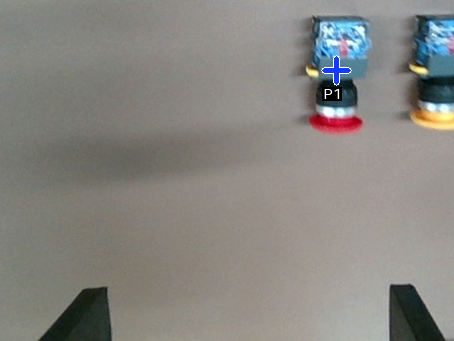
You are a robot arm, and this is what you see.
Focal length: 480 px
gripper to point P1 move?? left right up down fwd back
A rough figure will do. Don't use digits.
five centimetres to the right / eight centimetres up / fifteen centimetres forward
